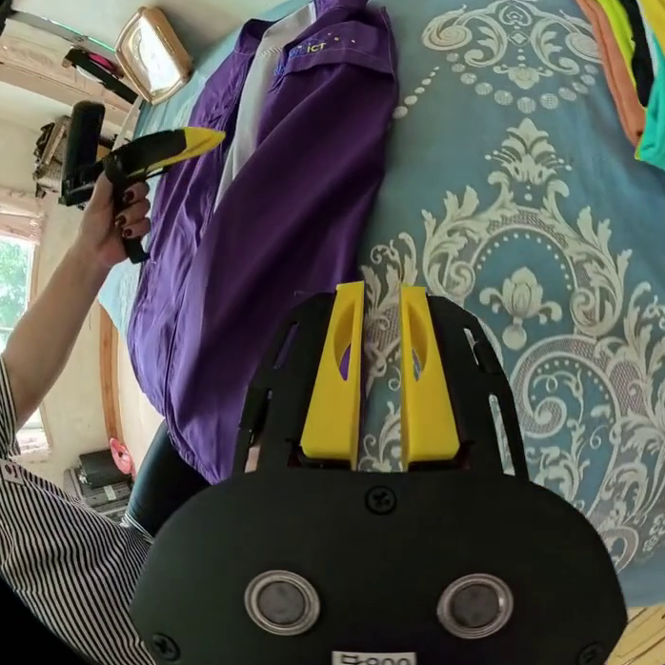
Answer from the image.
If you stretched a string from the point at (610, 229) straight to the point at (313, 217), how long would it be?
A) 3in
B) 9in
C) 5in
B

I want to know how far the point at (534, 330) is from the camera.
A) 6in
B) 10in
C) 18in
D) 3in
A

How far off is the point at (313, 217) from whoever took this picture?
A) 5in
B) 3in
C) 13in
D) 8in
D

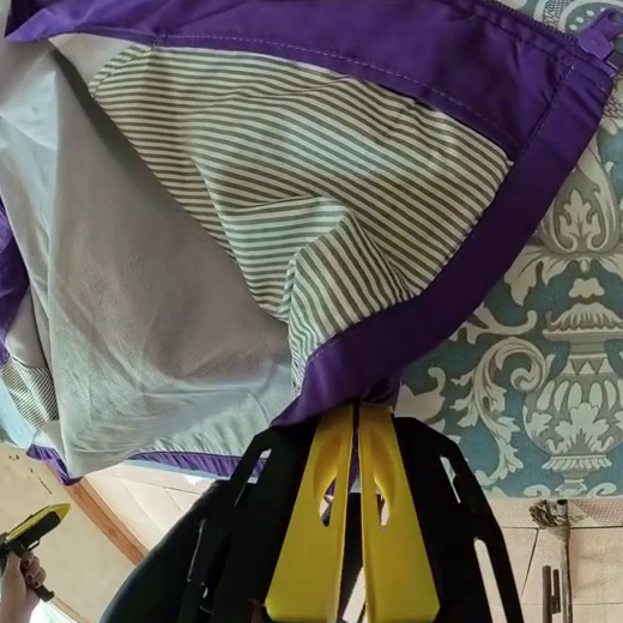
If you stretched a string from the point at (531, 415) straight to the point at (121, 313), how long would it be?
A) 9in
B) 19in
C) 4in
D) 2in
A

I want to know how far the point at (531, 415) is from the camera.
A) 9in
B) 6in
B

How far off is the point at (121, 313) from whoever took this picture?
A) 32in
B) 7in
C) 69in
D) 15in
B

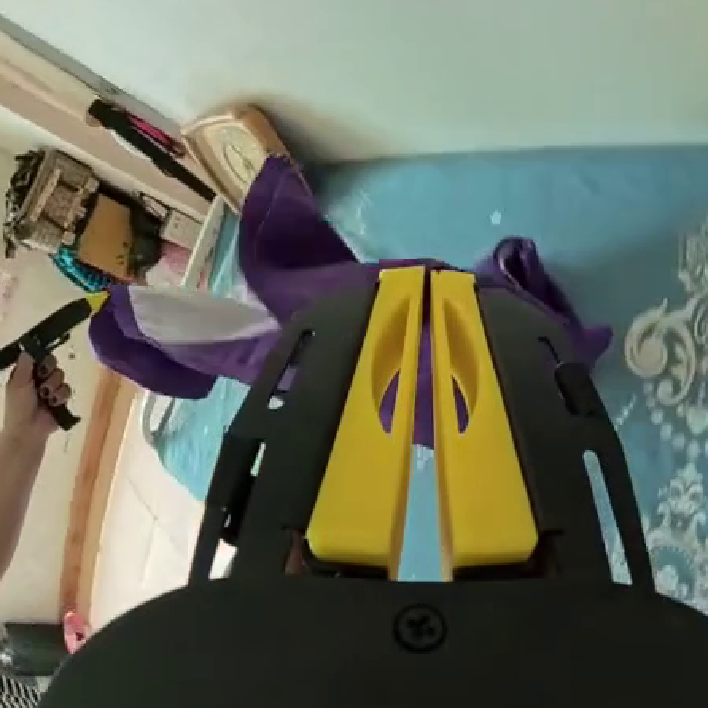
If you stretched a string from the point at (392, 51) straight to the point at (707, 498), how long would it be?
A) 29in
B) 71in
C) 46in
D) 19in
A

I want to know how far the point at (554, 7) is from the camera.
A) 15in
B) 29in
A

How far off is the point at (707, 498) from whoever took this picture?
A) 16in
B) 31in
A

